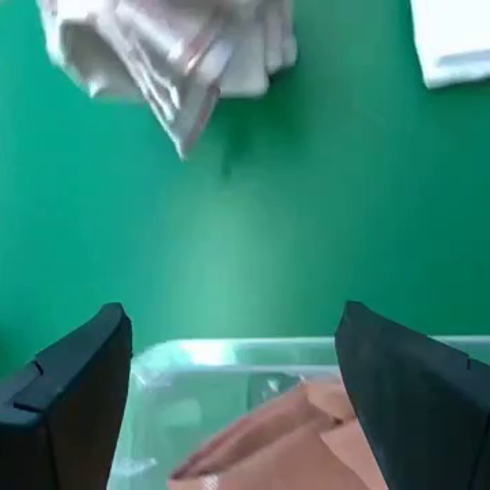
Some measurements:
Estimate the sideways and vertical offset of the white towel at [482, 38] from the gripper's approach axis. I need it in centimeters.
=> 17.2 centimeters to the right; 8.7 centimeters up
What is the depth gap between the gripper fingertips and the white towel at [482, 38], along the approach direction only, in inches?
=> Approx. 8.2 inches
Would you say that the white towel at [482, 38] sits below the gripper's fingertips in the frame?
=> No
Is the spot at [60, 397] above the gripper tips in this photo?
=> No
